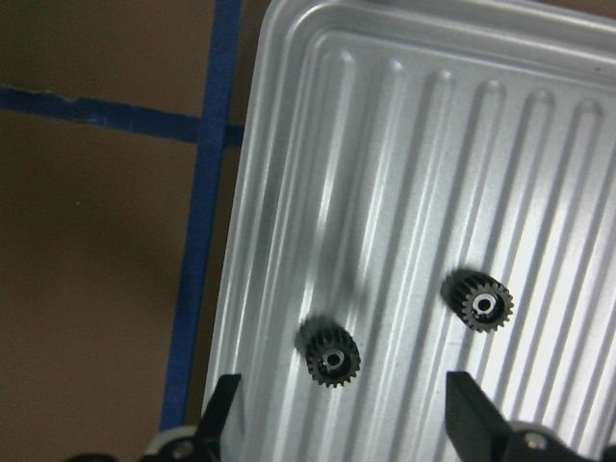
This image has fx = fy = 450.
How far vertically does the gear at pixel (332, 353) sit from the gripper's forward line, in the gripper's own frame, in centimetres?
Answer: up by 0.6 cm
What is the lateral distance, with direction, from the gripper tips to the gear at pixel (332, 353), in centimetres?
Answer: left by 0.3 cm
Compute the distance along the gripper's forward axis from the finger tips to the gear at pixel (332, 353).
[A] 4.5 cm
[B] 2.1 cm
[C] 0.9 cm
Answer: B
